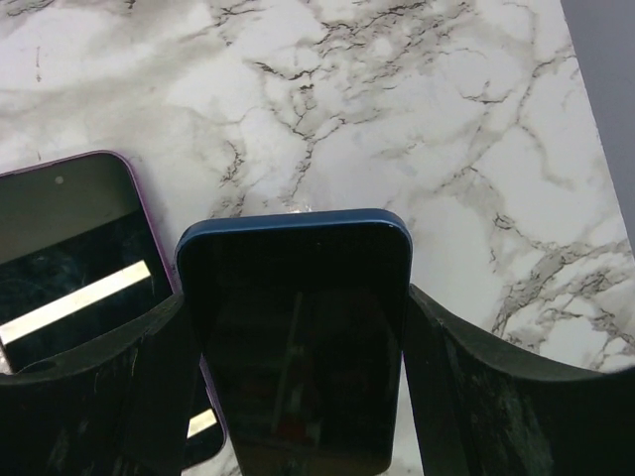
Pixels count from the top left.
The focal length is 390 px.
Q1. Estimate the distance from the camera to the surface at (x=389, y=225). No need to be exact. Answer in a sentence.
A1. The range from the camera to the surface at (x=389, y=225) is 4 in.

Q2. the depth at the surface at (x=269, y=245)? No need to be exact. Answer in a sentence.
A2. The distance between the lens and the surface at (x=269, y=245) is 4 in.

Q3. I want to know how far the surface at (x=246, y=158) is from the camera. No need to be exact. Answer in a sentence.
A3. The distance between the lens and the surface at (x=246, y=158) is 7 in.

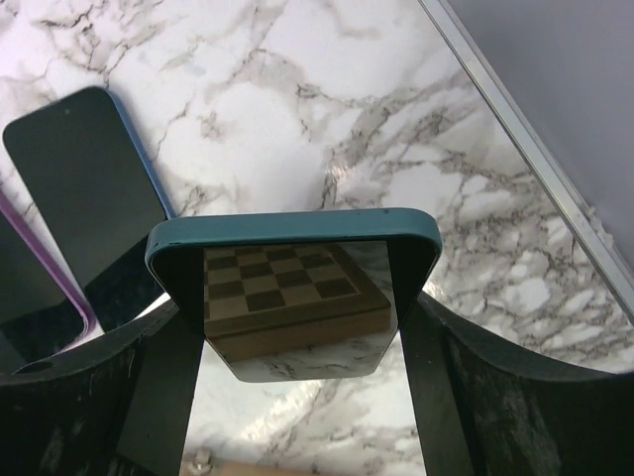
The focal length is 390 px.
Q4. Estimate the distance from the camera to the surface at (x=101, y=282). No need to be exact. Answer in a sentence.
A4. The range from the camera to the surface at (x=101, y=282) is 9 in.

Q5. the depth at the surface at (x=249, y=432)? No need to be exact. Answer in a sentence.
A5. The distance between the lens and the surface at (x=249, y=432) is 10 in.

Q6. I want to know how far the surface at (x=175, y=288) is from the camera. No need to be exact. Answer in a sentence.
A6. The distance between the lens and the surface at (x=175, y=288) is 4 in.

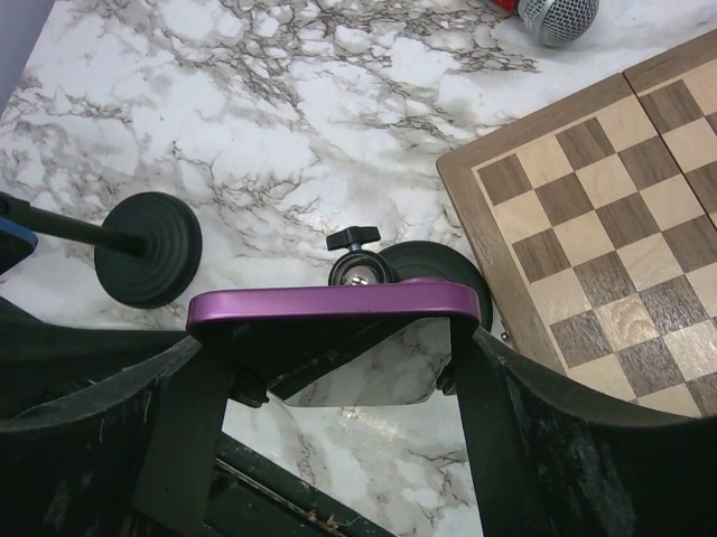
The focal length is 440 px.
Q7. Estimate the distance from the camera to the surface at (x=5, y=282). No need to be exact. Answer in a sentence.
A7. The range from the camera to the surface at (x=5, y=282) is 18 in.

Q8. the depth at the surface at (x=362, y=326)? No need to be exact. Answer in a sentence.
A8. The distance between the lens and the surface at (x=362, y=326) is 4 in.

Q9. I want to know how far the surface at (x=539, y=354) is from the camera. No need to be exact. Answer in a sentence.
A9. The distance between the lens and the surface at (x=539, y=354) is 12 in.

